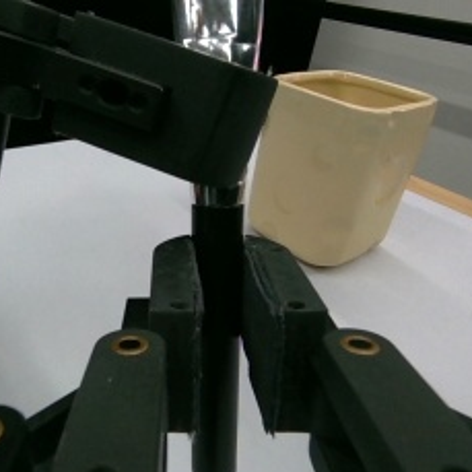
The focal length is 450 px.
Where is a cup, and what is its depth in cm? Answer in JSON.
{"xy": [334, 163], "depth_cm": 25.4}
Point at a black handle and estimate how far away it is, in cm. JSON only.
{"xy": [217, 380], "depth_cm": 8.9}
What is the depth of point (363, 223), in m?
0.284
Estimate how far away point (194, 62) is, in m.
0.070
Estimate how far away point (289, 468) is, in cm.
18.0
